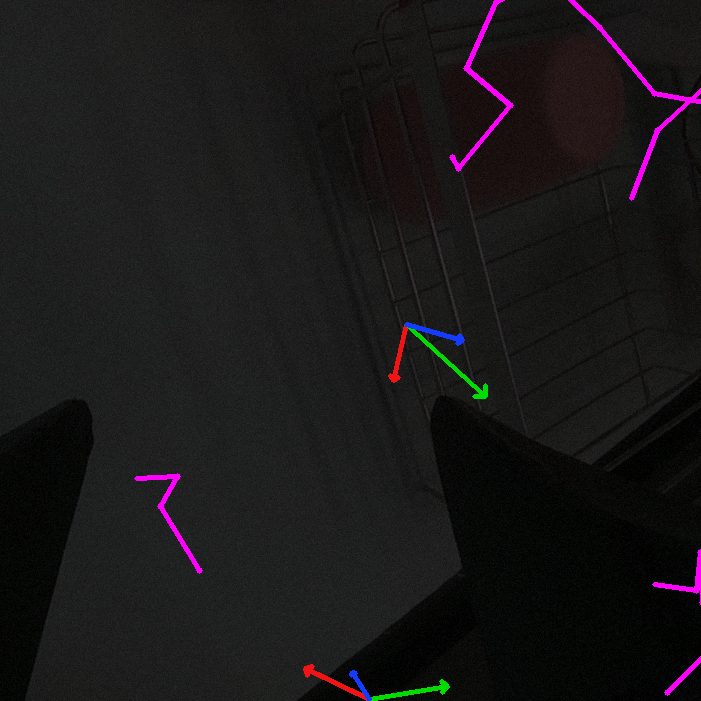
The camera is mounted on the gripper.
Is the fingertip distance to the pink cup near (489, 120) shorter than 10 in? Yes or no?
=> yes
